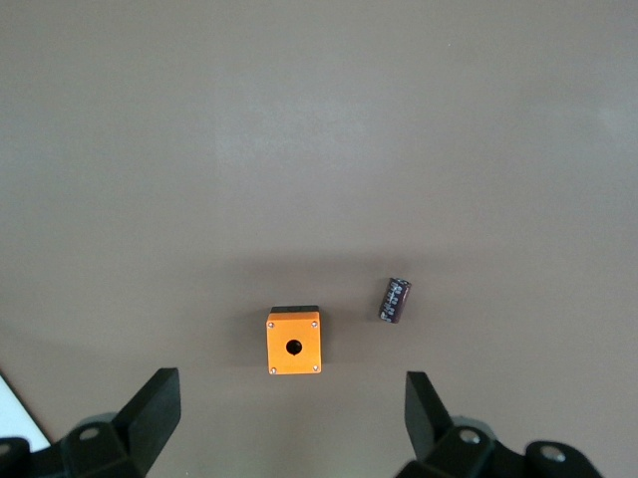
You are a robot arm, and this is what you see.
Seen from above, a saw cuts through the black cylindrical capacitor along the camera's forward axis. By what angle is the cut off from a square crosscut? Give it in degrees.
73 deg
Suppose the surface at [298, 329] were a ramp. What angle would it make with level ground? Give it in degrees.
3 deg
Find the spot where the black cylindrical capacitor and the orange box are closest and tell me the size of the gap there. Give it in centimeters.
9 centimetres
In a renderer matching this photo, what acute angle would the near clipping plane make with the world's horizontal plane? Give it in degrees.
8 deg
